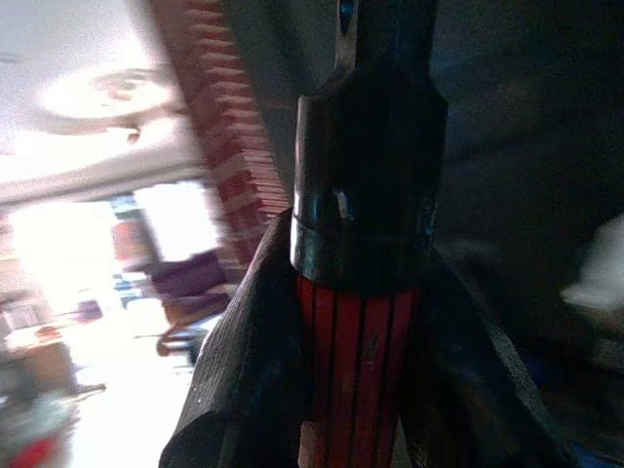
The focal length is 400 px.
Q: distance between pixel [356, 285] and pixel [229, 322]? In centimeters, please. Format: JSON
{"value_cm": 2}
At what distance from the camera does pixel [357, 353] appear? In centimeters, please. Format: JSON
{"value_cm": 6}
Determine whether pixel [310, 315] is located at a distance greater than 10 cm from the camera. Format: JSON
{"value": false}
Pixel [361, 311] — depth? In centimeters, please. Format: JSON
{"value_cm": 6}
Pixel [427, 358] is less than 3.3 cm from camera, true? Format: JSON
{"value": false}
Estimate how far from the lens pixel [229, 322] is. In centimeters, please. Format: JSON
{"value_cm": 6}
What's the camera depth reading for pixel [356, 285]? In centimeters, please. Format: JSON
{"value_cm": 6}
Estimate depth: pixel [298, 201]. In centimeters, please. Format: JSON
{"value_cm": 6}
